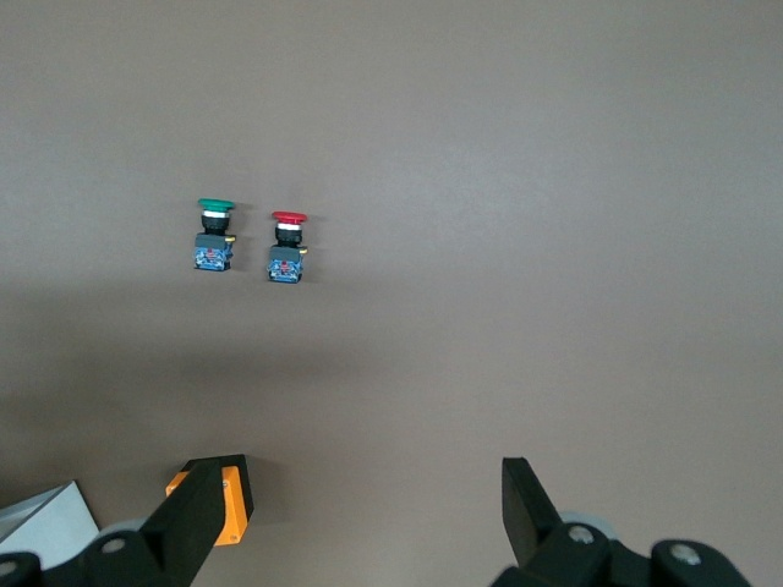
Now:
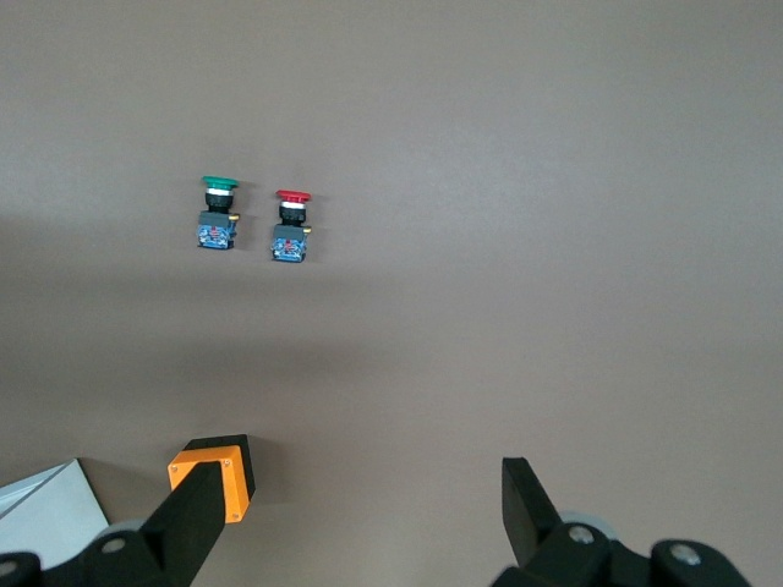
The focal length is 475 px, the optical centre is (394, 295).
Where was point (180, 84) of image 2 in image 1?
[176, 108]
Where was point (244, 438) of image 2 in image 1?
[241, 458]
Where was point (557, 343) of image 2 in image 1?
[553, 359]
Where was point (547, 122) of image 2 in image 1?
[541, 141]
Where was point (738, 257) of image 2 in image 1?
[732, 272]
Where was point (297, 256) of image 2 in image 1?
[294, 276]
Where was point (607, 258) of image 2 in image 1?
[602, 275]
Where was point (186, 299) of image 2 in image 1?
[183, 320]
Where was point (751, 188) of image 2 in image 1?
[744, 204]
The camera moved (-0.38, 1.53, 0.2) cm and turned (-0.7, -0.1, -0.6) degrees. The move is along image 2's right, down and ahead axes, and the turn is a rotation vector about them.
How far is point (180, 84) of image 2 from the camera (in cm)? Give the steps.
Same point in image 1: (176, 108)
Lens distortion: small
Corrected for the turn = (176, 108) rotated by (0.7, 0.1, 0.6) degrees = (178, 99)
Disparity in y = 99 − 84 = 15 px
Pixels from centre = 99 − 295 = -196 px
Depth = (focal length × move down − pixels from centre × move ahead) / disparity = (475 × 1.53 − (-196) × 0.2) / 15 = (726.75 − (-39.2)) / 15 = 765.95 / 15 = 51.1 cm
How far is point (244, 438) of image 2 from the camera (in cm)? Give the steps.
Same point in image 1: (241, 458)
Lens distortion: small
Corrected for the turn = (241, 458) rotated by (0.7, 0.1, 0.6) degrees = (241, 450)
Disparity in y = 450 − 438 = 12 px
Pixels from centre = 450 − 295 = 155 px
Depth = (focal length × move down − pixels from centre × move ahead) / disparity = (475 × 1.53 − 155 × 0.2) / 12 = (726.75 − 31) / 12 = 695.75 / 12 = 58.0 cm
